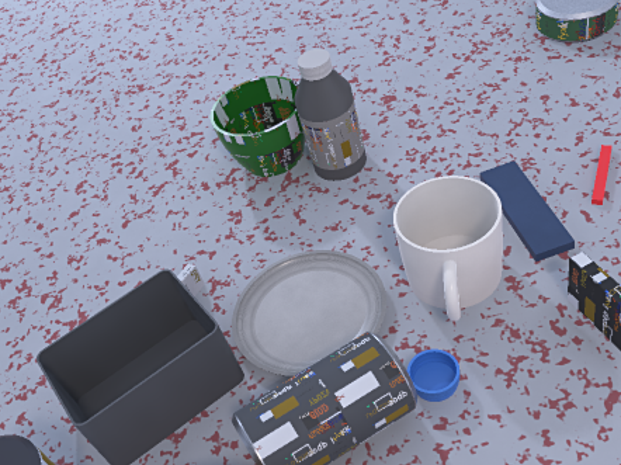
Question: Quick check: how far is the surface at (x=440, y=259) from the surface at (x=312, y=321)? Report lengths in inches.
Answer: 5 inches

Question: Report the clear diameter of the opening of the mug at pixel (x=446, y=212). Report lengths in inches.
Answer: 3 inches

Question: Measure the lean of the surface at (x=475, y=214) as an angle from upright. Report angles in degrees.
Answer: 2 degrees

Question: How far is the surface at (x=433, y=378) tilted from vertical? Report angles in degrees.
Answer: 90 degrees

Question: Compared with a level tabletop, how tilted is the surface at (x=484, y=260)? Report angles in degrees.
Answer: 89 degrees

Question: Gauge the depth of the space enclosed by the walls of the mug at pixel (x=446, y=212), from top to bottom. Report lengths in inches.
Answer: 3 inches

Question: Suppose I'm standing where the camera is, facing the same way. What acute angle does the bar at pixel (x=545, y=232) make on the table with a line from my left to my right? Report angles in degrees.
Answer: 75 degrees

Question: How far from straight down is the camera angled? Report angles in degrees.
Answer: 46 degrees

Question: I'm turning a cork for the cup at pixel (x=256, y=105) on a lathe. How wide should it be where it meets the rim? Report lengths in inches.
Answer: 4 inches

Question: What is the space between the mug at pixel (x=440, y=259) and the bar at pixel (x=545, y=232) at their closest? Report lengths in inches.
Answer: 1 inch

